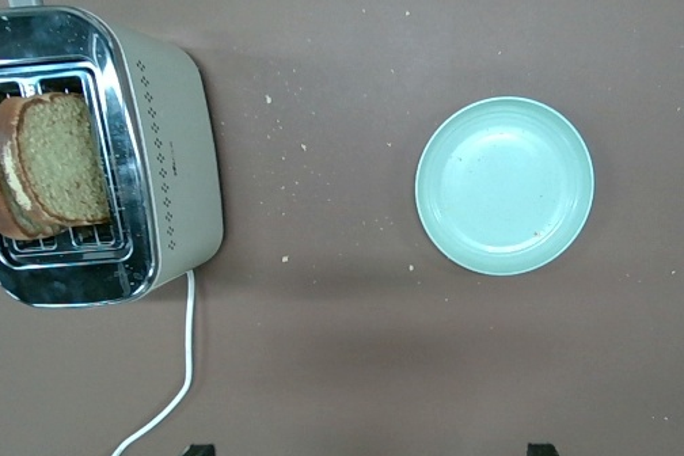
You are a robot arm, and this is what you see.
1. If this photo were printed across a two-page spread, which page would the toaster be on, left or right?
Left.
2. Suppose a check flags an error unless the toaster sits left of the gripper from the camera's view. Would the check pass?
Yes.
